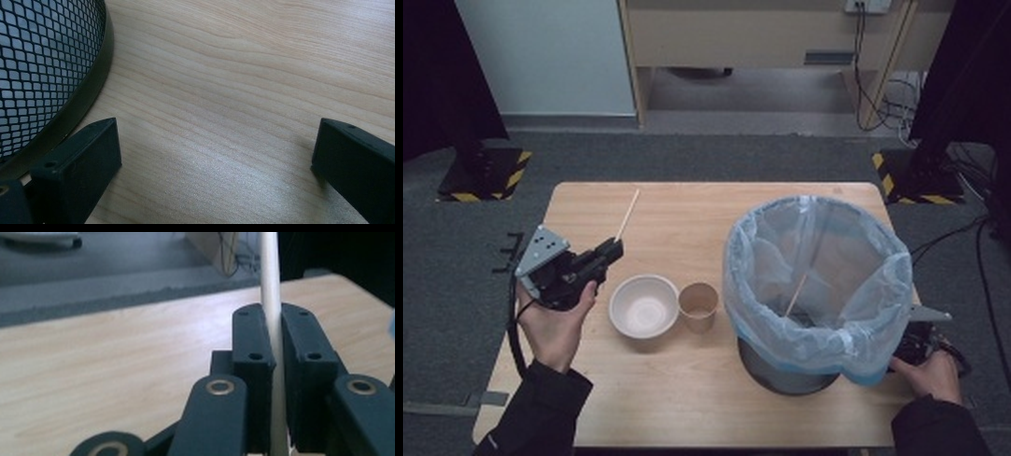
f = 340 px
How far away does the spot at <367, 266> sit from the point where this was shot, in centimeters?
=> 147.2
Depth of the spot at <70, 306> from the viewer, in centimeters?
=> 154.9
Does the camera see the spot at <97, 294> from a shorter distance than the spot at <212, 419>? (yes/no)
=> no
From where this photo was taken, how far away is the spot at <81, 429>, in centimeters?
=> 37.6
